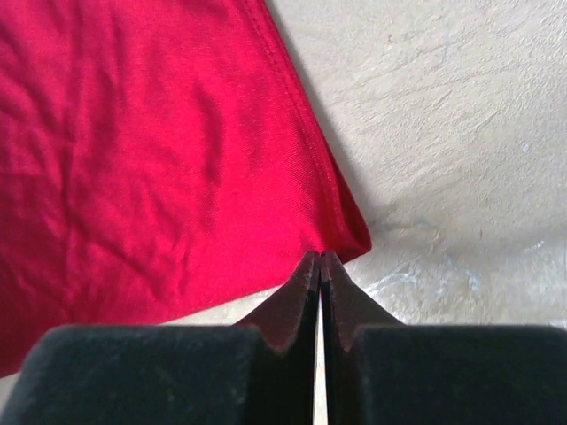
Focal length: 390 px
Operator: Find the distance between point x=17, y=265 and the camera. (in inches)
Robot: 10.5 in
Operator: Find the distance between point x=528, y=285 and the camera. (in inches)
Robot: 5.3 in
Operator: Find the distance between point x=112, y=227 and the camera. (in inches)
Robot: 8.8 in
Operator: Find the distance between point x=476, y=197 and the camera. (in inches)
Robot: 5.4 in
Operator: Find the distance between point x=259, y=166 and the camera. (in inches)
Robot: 6.7 in
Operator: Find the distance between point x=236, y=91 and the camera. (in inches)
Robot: 6.6 in
